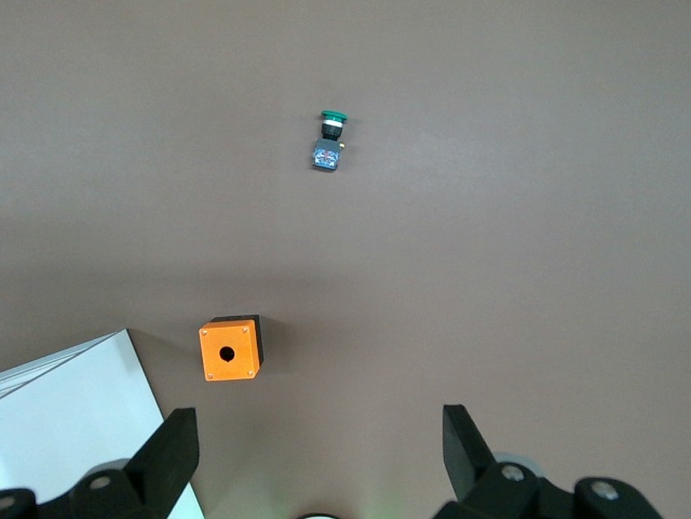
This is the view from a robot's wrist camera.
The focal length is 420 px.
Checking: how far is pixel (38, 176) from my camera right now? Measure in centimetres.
62.5
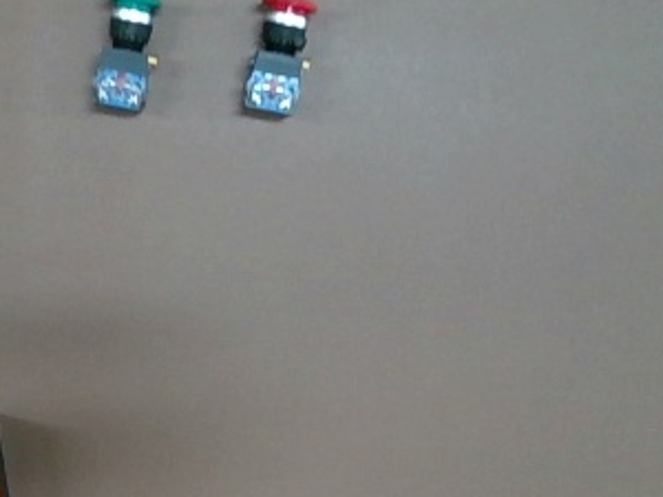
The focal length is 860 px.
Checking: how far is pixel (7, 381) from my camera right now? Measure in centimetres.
60.9
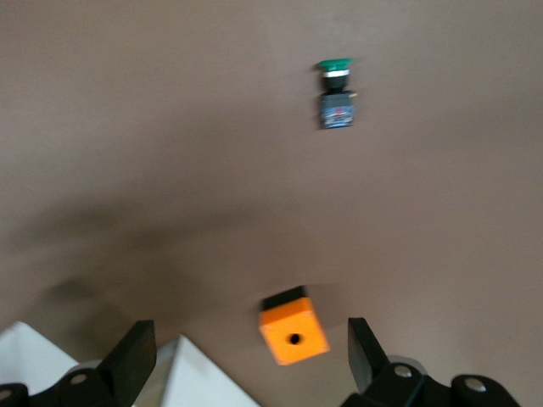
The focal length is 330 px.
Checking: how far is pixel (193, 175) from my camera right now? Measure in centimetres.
44.3
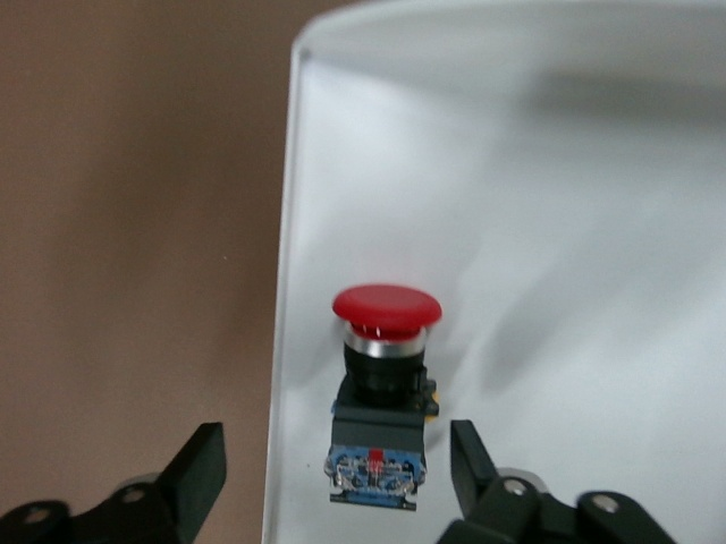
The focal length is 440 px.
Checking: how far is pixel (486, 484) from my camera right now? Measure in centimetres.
11.4
